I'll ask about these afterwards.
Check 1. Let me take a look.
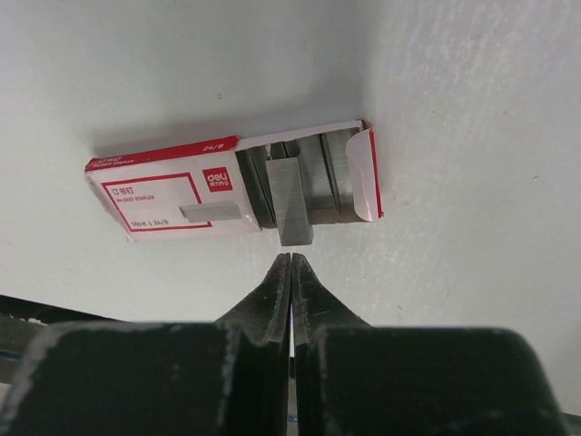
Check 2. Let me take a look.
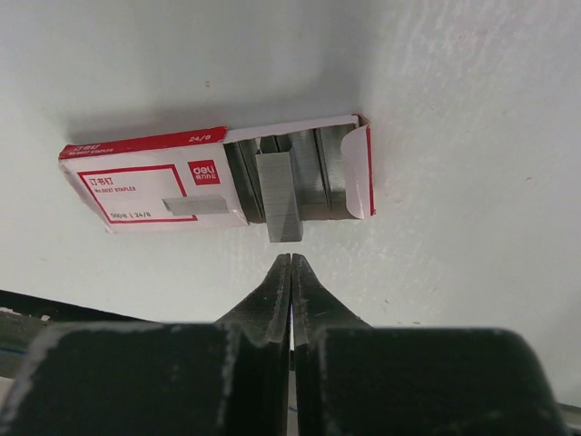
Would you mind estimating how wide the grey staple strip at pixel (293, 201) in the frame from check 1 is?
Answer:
about 1.3 cm
